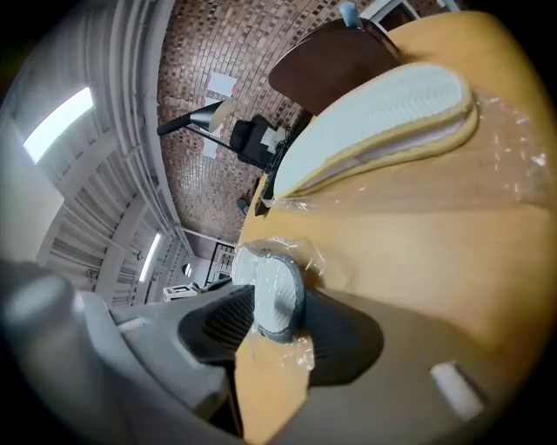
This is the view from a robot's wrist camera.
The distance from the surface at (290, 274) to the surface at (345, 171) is 11 cm.
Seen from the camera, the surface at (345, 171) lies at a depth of 11 cm.
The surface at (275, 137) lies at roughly 45 cm from the camera.
